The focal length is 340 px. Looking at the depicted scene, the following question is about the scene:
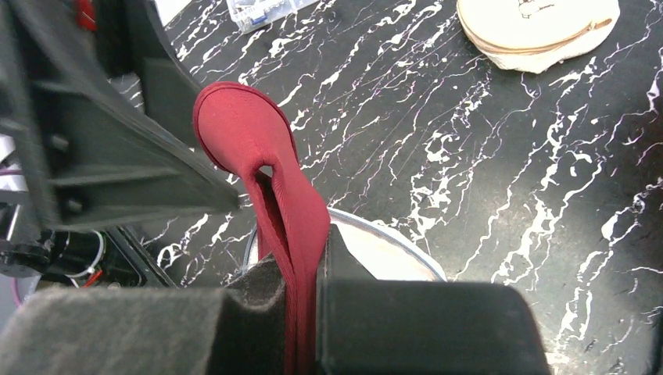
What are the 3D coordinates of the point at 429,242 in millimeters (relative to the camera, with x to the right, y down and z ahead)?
(104, 55, 360)

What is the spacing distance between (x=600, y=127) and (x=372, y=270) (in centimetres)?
29.2

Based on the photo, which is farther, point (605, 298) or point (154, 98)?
point (605, 298)

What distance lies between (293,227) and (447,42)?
0.461 metres

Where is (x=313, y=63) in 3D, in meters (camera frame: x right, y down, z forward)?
(-0.028, -0.190, 0.505)

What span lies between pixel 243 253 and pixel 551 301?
327mm

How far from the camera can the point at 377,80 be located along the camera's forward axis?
46.4 centimetres

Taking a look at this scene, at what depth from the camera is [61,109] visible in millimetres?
136

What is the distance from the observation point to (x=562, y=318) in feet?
0.999

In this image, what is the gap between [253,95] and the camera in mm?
108

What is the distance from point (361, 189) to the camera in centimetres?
40.5

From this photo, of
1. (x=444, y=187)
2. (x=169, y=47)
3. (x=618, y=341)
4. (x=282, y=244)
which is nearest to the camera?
(x=282, y=244)

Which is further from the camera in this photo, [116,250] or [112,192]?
[116,250]

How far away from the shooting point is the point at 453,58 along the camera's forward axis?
44.7cm

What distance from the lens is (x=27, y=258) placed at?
352mm

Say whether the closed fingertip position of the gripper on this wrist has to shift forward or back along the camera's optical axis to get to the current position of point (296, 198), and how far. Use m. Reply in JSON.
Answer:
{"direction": "back", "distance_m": 0.055}

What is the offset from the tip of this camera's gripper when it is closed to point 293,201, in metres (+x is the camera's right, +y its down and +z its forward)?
(-0.003, -0.015, -0.058)

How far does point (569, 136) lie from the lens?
369 mm

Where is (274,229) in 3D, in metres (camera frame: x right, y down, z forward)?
(-0.015, 0.010, 0.085)

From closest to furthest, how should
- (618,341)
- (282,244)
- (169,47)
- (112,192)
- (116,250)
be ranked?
(282,244) → (112,192) → (169,47) → (618,341) → (116,250)

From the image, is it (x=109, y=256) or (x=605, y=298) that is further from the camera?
(x=109, y=256)

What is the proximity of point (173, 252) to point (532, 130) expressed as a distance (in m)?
0.461

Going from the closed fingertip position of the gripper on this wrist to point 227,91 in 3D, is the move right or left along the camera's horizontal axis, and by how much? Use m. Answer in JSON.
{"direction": "left", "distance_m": 0.024}

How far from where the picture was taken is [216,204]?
0.562 ft

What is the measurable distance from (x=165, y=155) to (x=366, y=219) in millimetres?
265

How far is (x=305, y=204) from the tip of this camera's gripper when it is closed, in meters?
0.052

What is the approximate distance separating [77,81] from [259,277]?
0.357 ft
